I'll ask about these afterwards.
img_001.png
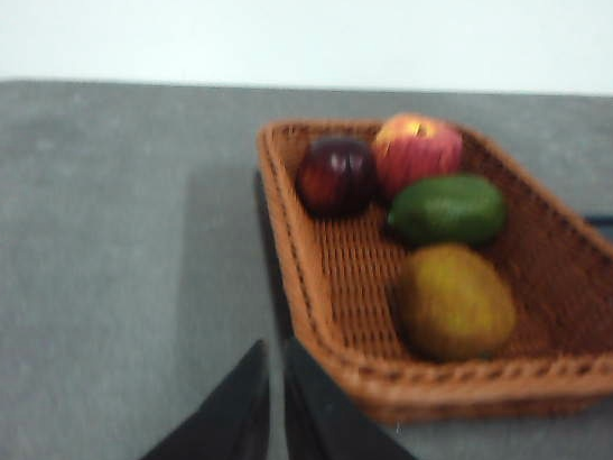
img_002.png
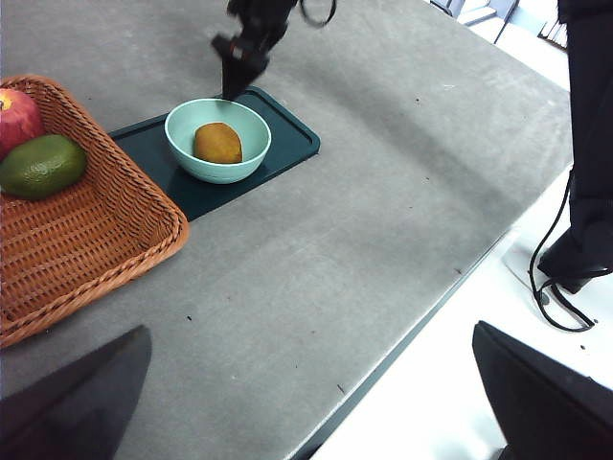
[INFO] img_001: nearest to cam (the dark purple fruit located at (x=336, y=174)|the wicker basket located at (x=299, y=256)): The wicker basket
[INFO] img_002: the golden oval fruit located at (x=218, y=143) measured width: 2.2 inches
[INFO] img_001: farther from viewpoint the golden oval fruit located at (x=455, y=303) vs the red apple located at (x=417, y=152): The red apple
